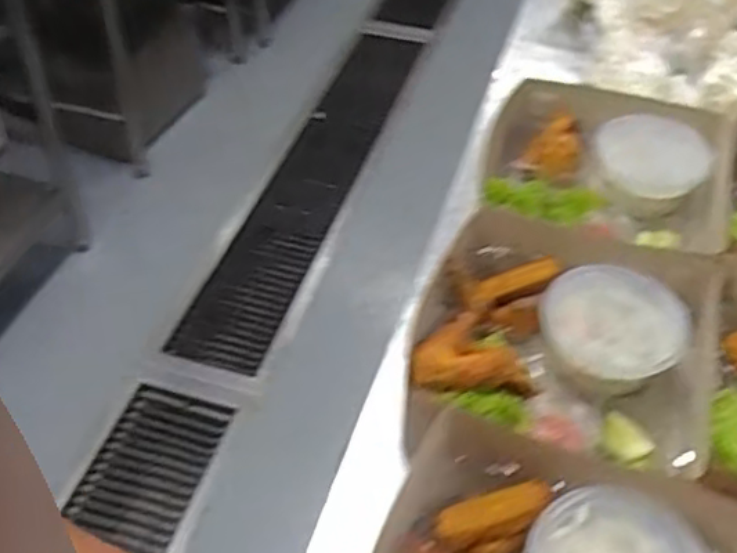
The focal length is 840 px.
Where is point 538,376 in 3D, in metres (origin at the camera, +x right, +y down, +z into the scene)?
(0.127, 0.075, 0.629)

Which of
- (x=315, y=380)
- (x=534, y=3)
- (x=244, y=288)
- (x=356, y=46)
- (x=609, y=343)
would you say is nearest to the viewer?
(x=609, y=343)

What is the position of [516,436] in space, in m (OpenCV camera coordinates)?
(0.098, 0.106, 0.560)

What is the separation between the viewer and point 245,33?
2.79 meters

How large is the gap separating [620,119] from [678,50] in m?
0.16

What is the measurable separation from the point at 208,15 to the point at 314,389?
1.33m

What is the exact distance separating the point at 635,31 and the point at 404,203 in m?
1.04

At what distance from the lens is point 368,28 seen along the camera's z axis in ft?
9.28

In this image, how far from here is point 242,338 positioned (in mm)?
1827

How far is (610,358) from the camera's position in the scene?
2.057 ft

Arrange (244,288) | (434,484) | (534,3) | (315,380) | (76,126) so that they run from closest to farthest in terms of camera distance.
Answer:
(434,484) < (534,3) < (315,380) < (244,288) < (76,126)

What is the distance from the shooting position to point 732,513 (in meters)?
0.51

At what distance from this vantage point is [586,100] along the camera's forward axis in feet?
2.69

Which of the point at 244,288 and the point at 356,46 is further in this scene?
the point at 356,46

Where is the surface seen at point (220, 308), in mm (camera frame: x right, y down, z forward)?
(-327, 72, 1862)

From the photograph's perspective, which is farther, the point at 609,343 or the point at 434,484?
the point at 609,343

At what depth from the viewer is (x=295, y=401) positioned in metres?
1.69

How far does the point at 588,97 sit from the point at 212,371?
1.15m

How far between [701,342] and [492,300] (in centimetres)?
16.3

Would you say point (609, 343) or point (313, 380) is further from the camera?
point (313, 380)

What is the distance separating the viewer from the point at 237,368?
1.80 meters

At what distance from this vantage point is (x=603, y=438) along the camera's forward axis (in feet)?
1.99

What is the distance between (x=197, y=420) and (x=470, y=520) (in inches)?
49.13
